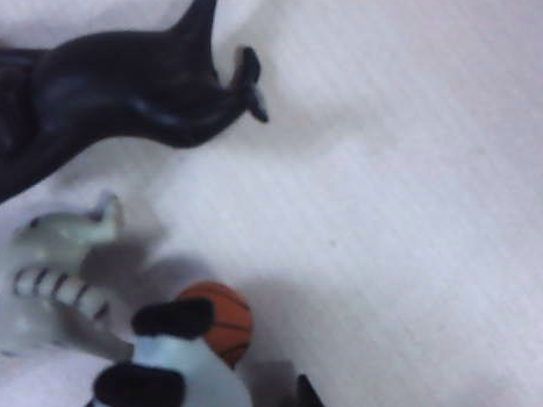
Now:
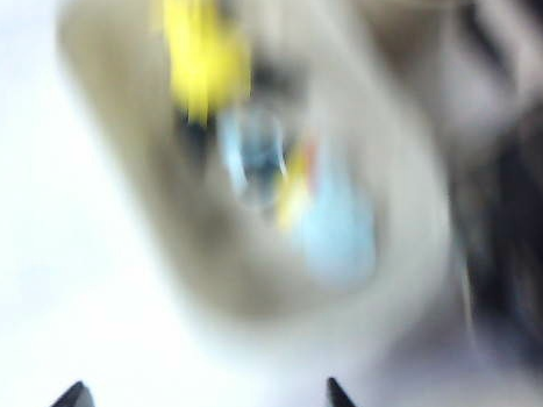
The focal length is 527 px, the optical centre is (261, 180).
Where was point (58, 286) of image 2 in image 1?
out of view
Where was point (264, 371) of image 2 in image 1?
out of view
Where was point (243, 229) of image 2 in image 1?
out of view
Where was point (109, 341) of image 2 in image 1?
out of view
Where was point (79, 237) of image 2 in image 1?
out of view
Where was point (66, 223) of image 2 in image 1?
out of view
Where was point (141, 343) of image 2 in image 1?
out of view
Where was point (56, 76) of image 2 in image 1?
out of view
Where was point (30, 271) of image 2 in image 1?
out of view
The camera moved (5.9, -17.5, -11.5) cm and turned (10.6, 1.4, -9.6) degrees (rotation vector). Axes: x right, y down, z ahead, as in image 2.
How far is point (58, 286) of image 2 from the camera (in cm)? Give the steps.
Match in image 1: out of view, so can't triangulate
Depth by eye ~ 24.3 cm
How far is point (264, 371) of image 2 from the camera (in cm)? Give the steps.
Match in image 1: out of view, so can't triangulate
Depth by eye ~ 23.5 cm
